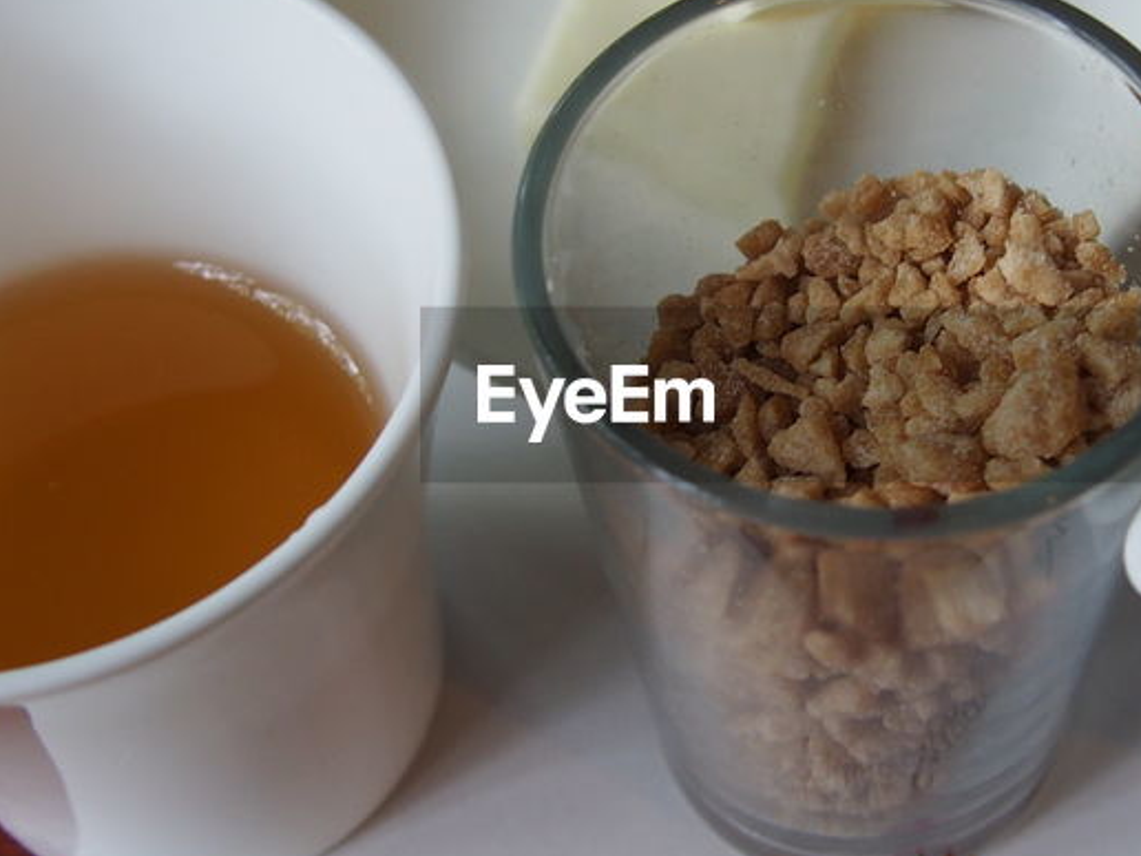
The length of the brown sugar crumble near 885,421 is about 1.8 in.
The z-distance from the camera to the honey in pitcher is 7.4 in.
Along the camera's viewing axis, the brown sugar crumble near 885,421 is 6.4 in out.
